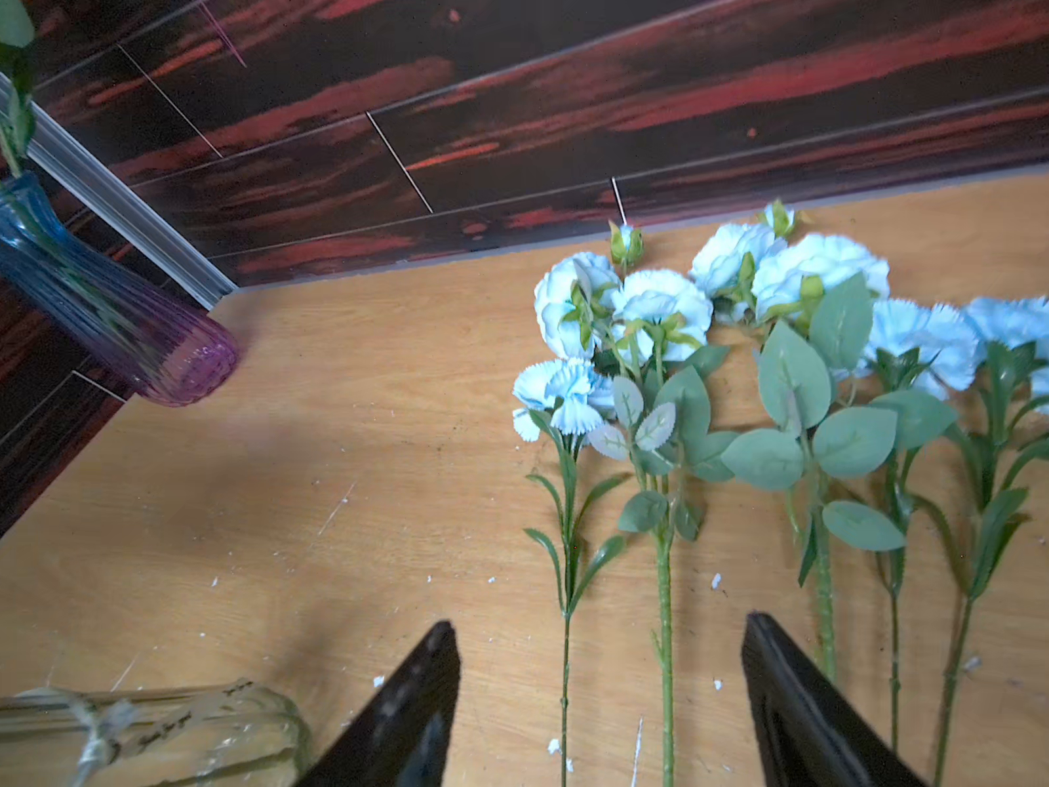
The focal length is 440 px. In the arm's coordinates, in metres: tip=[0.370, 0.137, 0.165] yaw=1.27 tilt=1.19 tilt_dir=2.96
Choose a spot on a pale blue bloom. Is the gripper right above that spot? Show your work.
Pale blue bloom: at (568, 381)
Where the gripper would land: (687, 728)
Offset right in the picture ~ -0.048 m
Offset up in the picture ~ 0.167 m
Picture right, in the arm's axes = (cos(yaw), sin(yaw)) = (cos(1.27), sin(1.27)) = (0.296, 0.955)
Picture up, in the arm's axes = (-sin(yaw), cos(yaw)) = (-0.955, 0.296)
Move = offset right * picture right + offset up * picture up = -0.048 * (0.296, 0.955) + 0.167 * (-0.955, 0.296) = (-0.174, 0.004) m
New position = tip + move = (0.370, 0.137) + (-0.174, 0.004) = (0.196, 0.141) m
Distance to move = sqrt((-0.174)**2 + 0.004**2) = 0.174 m
Lined up (within 0.02 m)? 0.174 >= 0.02, so no
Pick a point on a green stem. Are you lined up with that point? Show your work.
Green stem: at (961, 635)
Where the gripper would land: (687, 728)
Offset right in the picture ~ 0.125 m
Offset up in the picture ~ 0.027 m
Picture right, in the arm's axes = (cos(yaw), sin(yaw)) = (cos(1.27), sin(1.27)) = (0.296, 0.955)
Picture up, in the arm's axes = (-sin(yaw), cos(yaw)) = (-0.955, 0.296)
Move = offset right * picture right + offset up * picture up = 0.125 * (0.296, 0.955) + 0.027 * (-0.955, 0.296) = (0.011, 0.127) m
New position = tip + move = (0.370, 0.137) + (0.011, 0.127) = (0.381, 0.264) m
Distance to move = sqrt(0.011**2 + 0.127**2) = 0.127 m
Lined up (within 0.02 m)? 0.127 >= 0.02, so no
